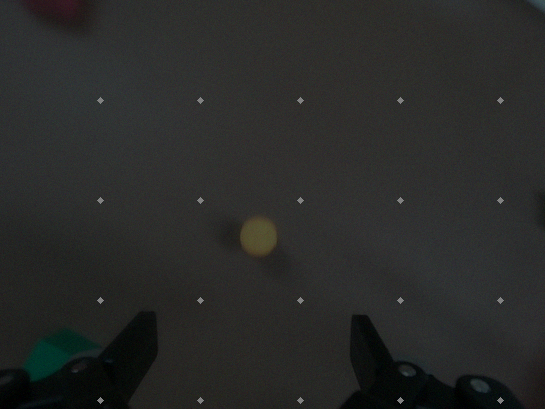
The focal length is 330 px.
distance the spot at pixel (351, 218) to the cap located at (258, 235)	15 cm
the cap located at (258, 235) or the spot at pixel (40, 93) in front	The cap located at (258, 235)
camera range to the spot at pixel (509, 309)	44 cm
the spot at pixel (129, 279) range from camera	40 cm
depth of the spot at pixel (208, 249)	41 cm
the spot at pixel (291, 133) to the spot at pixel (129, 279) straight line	27 cm
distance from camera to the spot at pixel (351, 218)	43 cm
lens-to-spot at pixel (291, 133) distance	44 cm
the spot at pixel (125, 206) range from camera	41 cm
